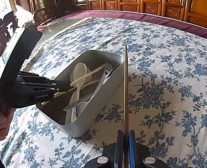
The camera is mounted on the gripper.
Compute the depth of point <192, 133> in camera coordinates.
0.19 m
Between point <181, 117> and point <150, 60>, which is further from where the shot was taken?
Point <150, 60>
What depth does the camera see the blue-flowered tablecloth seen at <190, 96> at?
0.25 m
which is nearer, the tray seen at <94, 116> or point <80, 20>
The tray seen at <94, 116>
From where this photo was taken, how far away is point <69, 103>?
0.29 m
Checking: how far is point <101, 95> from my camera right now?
0.25 m
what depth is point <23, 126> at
0.28 m
